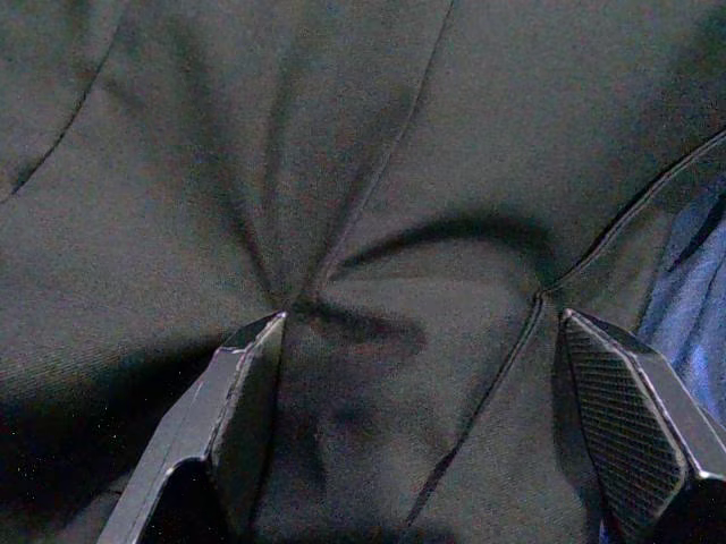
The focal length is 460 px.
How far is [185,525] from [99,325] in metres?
0.042

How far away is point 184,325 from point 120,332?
0.038ft

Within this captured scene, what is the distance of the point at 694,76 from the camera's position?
0.333ft

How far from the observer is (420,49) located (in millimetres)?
95

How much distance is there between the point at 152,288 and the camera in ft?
0.312

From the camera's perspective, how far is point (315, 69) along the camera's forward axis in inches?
3.91

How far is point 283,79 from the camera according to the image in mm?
100

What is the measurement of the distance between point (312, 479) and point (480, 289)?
53 millimetres

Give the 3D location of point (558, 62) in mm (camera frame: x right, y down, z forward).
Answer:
(41, -45, 100)

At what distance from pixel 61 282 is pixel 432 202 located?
0.250ft

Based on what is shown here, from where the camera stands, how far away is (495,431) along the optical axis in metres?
0.095

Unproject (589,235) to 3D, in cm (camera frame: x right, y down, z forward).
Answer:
(5.3, -0.9, 11.0)

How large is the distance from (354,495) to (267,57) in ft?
0.298

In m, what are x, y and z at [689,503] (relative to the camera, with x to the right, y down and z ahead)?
(0.045, 0.032, 0.065)

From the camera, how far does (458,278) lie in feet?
0.340

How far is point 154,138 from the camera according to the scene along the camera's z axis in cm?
10.6

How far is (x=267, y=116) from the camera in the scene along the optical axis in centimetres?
10.1

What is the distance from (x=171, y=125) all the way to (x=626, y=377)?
0.106m
